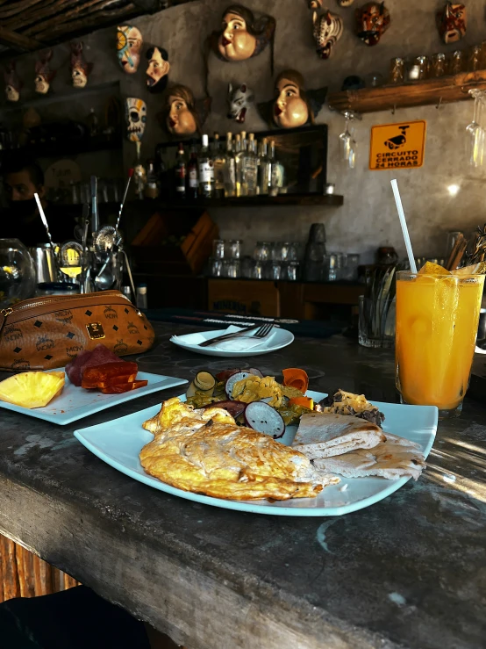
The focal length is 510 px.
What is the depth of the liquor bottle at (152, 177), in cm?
475.0
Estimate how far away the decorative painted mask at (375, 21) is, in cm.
369.1
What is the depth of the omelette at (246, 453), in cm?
59.4
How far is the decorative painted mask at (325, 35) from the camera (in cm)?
386.3
